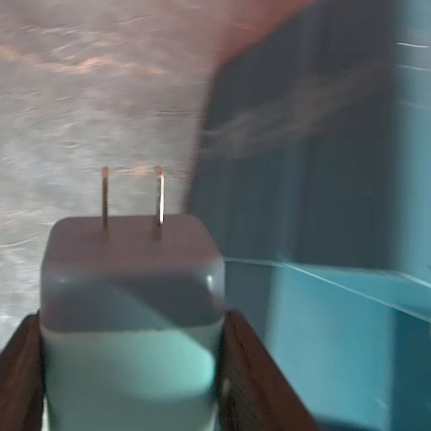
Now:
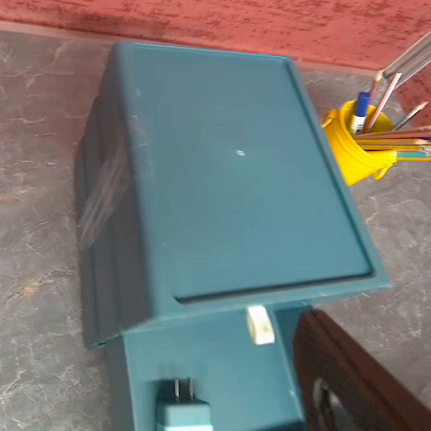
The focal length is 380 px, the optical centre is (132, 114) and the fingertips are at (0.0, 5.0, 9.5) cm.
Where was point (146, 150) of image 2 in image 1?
[427, 78]
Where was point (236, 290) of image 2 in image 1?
out of view
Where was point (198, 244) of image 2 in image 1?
out of view
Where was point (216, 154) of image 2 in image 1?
out of view
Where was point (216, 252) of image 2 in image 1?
out of view
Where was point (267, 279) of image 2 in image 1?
out of view
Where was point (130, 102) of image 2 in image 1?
[417, 14]
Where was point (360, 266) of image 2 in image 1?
out of view
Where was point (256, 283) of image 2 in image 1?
out of view
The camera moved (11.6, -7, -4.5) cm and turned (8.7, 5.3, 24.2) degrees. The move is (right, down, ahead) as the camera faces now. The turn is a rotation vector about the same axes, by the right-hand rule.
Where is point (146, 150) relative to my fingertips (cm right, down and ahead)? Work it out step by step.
Match in image 1: (427, 78)
Lens distortion: small
Corrected for the turn = (427, 78) rotated by (-8.7, -5.3, -24.2) degrees = (344, 34)
Parallax in x = 344 - 146 = 198 px
Pixels from centre = 344 - 132 = 212 px
Depth = (focal length * move right - pixels from centre * move ahead) / parallax = (380 * 11.6 - 212 * (-4.5)) / 198 = (4408 - (-954)) / 198 = 5362 / 198 = 27.1 cm
Right of the camera: about 1.0 cm
Down from the camera: about 2.4 cm
From the fingertips = (right, down, depth) - fingertips = (1.0, 2.4, 27.1) - (0.0, 5.0, 9.5) = (1.0, -2.6, 17.6) cm
Would the fingertips close on that exact spot? no
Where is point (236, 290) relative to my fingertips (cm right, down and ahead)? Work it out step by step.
Match in image 1: out of view, so can't triangulate
Estimated depth: about 24.6 cm
Right of the camera: about 6.8 cm
Down from the camera: about 10.7 cm
From the fingertips = (right, down, depth) - fingertips = (6.8, 10.7, 24.6) - (0.0, 5.0, 9.5) = (6.8, 5.7, 15.1) cm
Would the fingertips close on that exact spot? no
